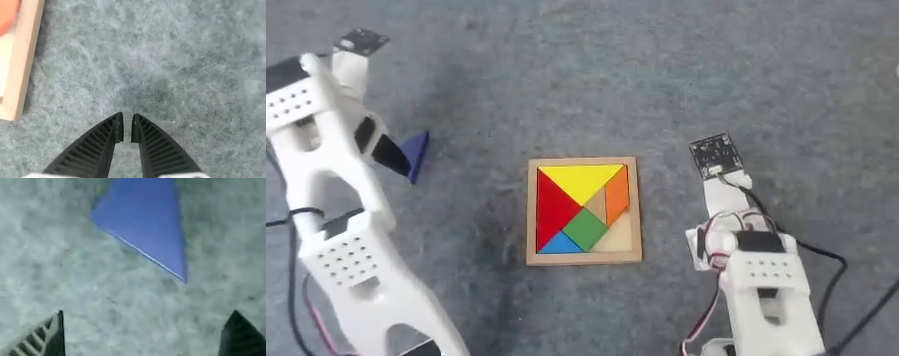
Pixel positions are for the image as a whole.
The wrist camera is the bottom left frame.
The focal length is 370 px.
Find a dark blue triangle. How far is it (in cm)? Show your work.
Pixel: (146, 200)
Edges: (94, 206), (176, 196)
Apparent size = √((176 − 94)² + (206 − 196)²) = 83 px
Actual size ≈ 3.5 cm
Depth = focal length × actual size / apparent size = 370 × 3.5 / 83 = 15.6 cm
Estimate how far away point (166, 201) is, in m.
0.15
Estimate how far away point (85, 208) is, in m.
0.16
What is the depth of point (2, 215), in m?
0.17
